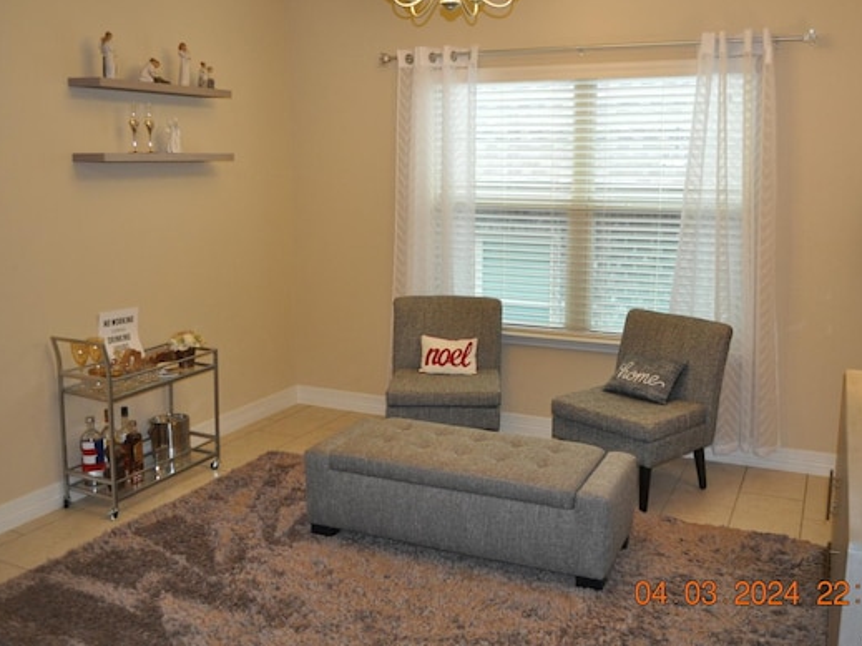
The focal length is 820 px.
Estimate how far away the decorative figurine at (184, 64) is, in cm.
425.4
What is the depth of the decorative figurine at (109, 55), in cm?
379.3
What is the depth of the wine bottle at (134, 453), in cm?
391.6
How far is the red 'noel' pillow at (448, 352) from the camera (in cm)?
458.6
